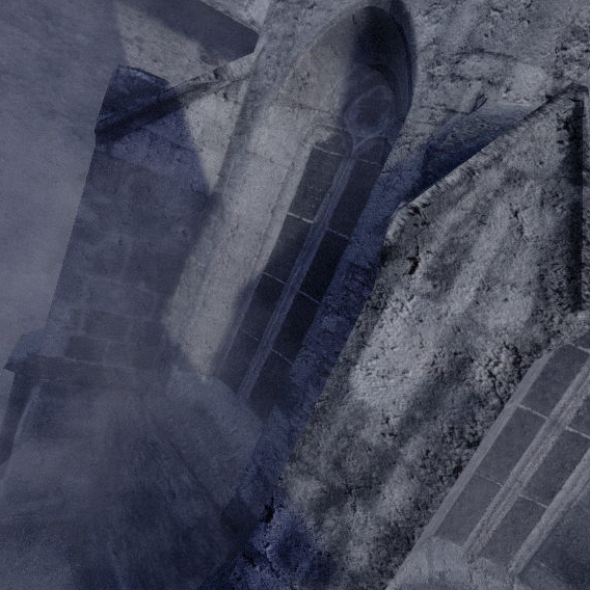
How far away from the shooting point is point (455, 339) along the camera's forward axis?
108 cm

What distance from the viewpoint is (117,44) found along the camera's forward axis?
5304 millimetres

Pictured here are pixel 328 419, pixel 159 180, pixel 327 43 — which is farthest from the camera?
pixel 159 180

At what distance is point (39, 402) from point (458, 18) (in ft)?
16.1

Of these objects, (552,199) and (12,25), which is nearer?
(552,199)

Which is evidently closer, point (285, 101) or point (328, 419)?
point (328, 419)

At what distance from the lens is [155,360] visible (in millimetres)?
3841

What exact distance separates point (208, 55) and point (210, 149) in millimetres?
3619

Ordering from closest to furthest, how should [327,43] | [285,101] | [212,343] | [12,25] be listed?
1. [327,43]
2. [285,101]
3. [212,343]
4. [12,25]

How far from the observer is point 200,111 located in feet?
10.2

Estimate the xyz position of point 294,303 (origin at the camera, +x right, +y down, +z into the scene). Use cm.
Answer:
(-1, 8, 325)

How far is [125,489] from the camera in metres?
3.85

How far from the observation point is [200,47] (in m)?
5.52

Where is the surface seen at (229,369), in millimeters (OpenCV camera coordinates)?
(-712, 788, 3550)

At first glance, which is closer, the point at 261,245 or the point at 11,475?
the point at 261,245

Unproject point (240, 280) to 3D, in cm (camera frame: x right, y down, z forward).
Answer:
(-57, -15, 341)

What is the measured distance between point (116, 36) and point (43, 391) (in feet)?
18.5

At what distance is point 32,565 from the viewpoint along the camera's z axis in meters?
3.60

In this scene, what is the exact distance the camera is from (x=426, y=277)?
1100 millimetres

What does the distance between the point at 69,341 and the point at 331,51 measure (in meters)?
3.78

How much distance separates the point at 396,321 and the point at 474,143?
886 mm

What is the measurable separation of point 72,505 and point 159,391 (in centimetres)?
208

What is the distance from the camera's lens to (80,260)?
319 centimetres
